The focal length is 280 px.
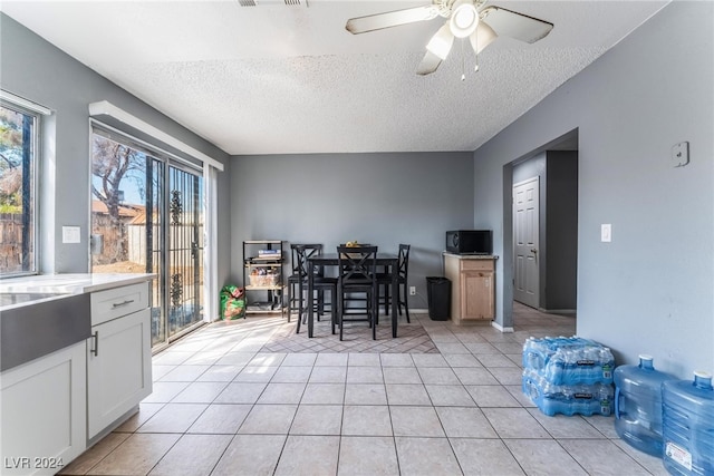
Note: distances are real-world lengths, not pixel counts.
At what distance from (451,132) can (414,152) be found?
0.83 metres

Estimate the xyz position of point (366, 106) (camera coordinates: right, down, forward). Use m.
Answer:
(0.09, -1.24, 2.63)

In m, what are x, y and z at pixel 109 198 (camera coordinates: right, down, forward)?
(-2.05, -0.32, 2.31)

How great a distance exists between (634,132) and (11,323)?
3.22m

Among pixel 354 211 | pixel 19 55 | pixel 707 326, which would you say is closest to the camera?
pixel 707 326

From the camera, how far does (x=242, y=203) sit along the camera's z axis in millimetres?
4188

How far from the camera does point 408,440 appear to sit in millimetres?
1550

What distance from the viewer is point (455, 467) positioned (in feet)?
4.49

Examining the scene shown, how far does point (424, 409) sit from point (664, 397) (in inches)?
47.2

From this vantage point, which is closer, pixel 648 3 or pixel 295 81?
pixel 648 3

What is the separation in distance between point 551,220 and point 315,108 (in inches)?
142

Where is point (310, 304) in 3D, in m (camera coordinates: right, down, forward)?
(-0.50, 0.73, 3.03)

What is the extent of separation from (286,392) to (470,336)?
2.14 meters

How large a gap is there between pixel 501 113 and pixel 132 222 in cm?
371

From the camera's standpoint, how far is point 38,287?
135 cm

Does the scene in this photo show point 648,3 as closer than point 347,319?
Yes

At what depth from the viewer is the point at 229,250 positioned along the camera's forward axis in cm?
413

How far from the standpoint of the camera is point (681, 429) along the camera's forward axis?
127cm

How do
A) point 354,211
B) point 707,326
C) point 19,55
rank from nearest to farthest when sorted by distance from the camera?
point 707,326 → point 19,55 → point 354,211

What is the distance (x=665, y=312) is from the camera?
1489mm

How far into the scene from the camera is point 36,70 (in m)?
1.64

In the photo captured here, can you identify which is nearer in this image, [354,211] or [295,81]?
[295,81]

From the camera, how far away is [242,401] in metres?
1.93
